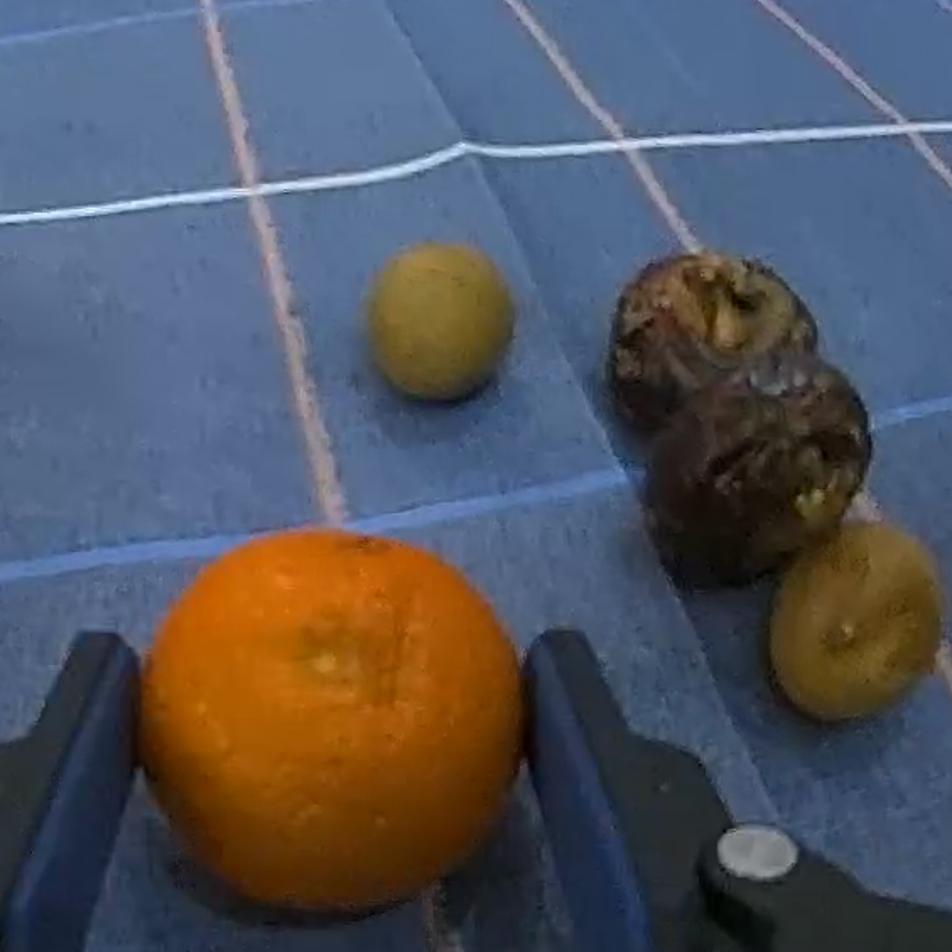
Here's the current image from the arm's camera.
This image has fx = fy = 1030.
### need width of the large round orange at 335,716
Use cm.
4.2cm

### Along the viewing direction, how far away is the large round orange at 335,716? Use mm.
101mm

